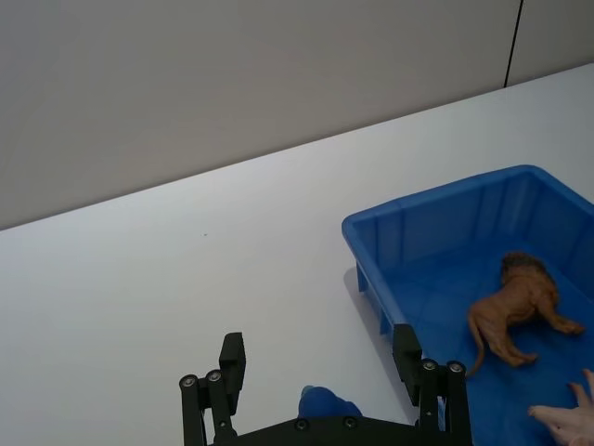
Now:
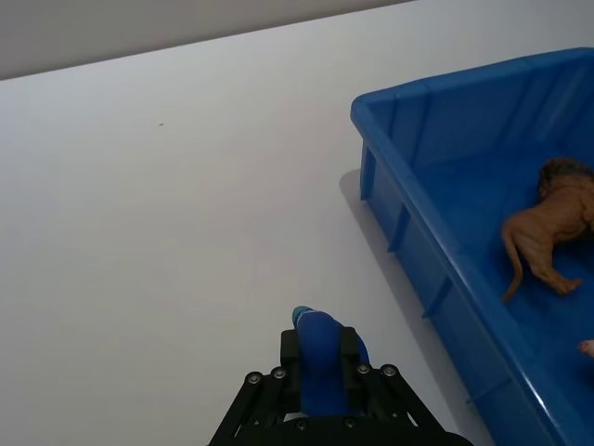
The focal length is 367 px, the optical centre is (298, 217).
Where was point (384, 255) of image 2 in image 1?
[378, 337]
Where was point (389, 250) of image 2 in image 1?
[381, 333]
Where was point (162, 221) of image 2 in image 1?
[205, 314]
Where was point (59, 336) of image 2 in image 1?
[129, 409]
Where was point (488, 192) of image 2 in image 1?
[464, 281]
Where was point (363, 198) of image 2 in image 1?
[361, 290]
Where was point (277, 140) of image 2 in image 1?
[294, 244]
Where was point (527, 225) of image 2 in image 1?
[484, 310]
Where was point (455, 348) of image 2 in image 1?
hidden
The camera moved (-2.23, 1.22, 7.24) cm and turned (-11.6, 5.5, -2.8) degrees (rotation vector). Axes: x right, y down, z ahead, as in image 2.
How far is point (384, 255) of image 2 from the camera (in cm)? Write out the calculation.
Same point in image 1: (378, 337)
Lens distortion: small
With the camera's turn undone = (378, 337) rotated by (11.6, -5.5, 2.8) degrees = (335, 260)
Shift in x = 335 - 384 = -49 px
Pixels from centre = 335 - 298 = 37 px
Depth = (focal length · move right - pixels from centre · move ahead) / shift = (367 · (-2.23) - 37 · 7.24) / (-49) = (-818.41 - 267.88) / (-49) = -1086.29 / (-49) = 22.2 cm
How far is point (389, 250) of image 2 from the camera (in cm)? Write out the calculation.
Same point in image 1: (381, 333)
Lens distortion: small
With the camera's turn undone = (381, 333) rotated by (11.6, -5.5, 2.8) degrees = (338, 257)
Shift in x = 338 - 389 = -51 px
Pixels from centre = 338 - 298 = 40 px
Depth = (focal length · move right - pixels from centre · move ahead) / shift = (367 · (-2.23) - 40 · 7.24) / (-51) = (-818.41 - 289.6) / (-51) = -1108.01 / (-51) = 21.7 cm
